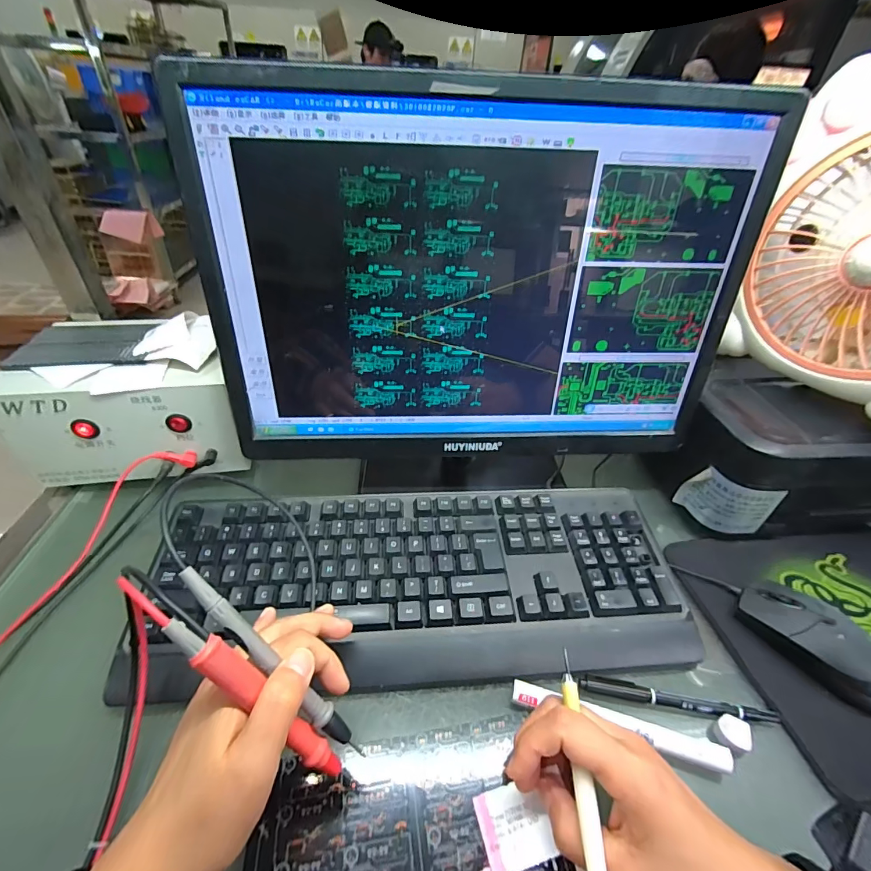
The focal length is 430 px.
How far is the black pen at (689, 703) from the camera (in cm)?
31.6
